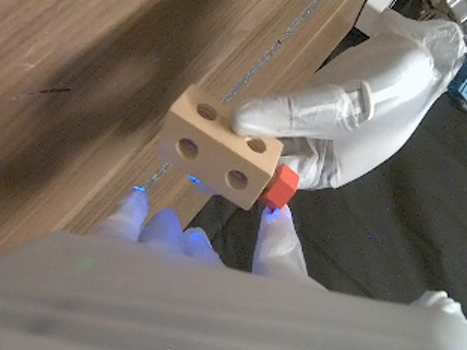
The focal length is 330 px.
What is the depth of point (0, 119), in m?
0.19
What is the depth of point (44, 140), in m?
0.22
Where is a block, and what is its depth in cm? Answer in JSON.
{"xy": [219, 147], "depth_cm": 17.7}
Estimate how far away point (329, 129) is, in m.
0.19
